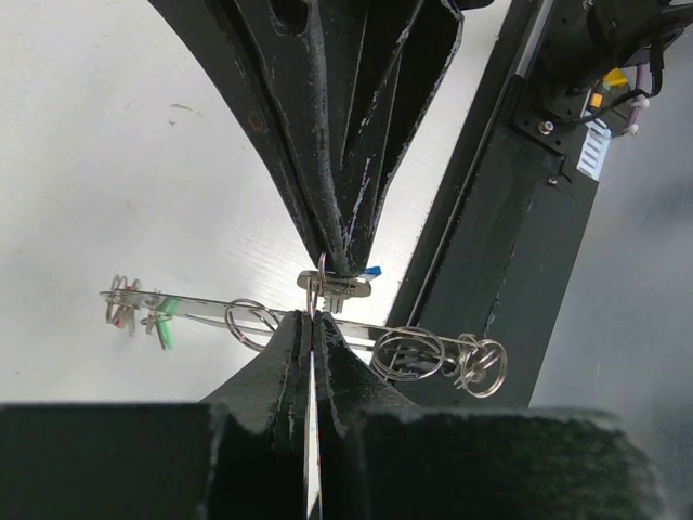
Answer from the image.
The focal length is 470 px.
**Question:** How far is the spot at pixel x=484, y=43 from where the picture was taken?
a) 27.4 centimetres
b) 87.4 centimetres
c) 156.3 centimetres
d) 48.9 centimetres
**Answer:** d

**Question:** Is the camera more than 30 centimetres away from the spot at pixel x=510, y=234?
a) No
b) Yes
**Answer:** b

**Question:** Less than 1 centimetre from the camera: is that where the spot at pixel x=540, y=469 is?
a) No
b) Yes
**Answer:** a

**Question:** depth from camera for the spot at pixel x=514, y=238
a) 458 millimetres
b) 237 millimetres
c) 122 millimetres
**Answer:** a

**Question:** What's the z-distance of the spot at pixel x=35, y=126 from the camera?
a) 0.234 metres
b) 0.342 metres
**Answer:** b

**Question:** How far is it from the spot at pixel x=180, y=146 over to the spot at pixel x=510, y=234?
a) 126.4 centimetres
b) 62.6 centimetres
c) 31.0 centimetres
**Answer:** c

